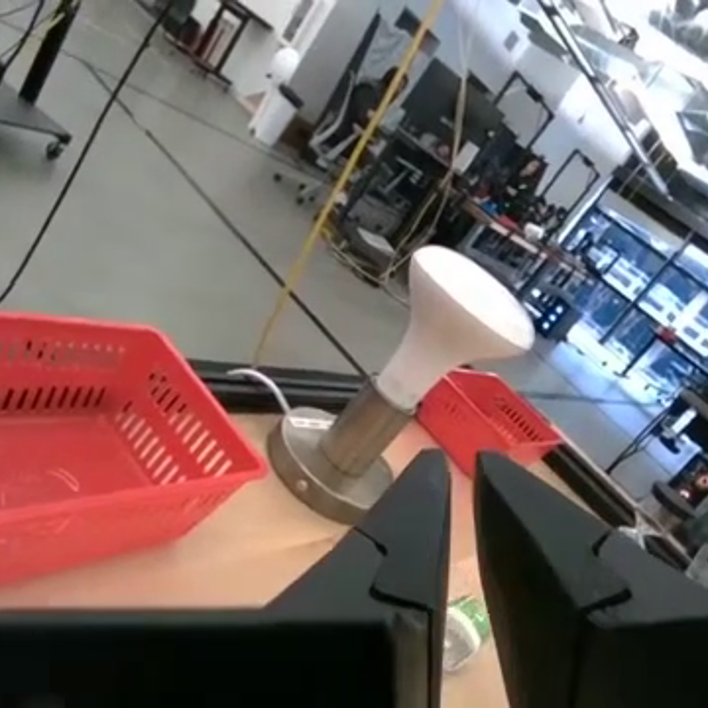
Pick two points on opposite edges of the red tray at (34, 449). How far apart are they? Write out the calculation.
Real size: about 11.3 cm
Edges: (4, 313), (69, 565)
Apparent size = sqrt((69 - 4)^2 + (565 - 313)^2) = 260 px
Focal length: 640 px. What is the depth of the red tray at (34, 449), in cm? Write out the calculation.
Distance from the camera = focal length * real size / apparent size = 640 * 11.3 / 260 = 27.8 cm
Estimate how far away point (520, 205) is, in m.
4.931
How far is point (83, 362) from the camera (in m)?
0.320
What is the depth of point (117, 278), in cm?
236.9
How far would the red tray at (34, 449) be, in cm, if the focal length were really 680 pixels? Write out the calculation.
Distance from the camera = focal length * real size / apparent size = 680 * 11.3 / 260 = 29.6 cm
